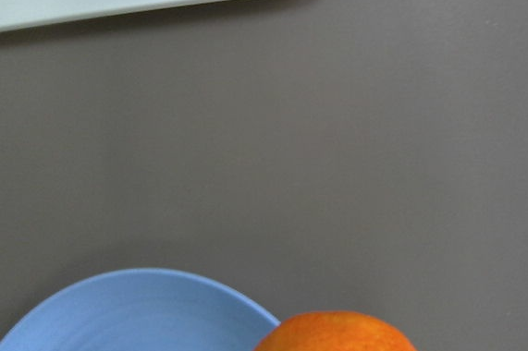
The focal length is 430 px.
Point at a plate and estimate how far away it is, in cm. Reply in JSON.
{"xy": [128, 316], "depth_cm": 25.6}
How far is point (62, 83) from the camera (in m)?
0.30
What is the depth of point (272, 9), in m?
0.29
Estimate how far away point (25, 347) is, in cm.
25.2
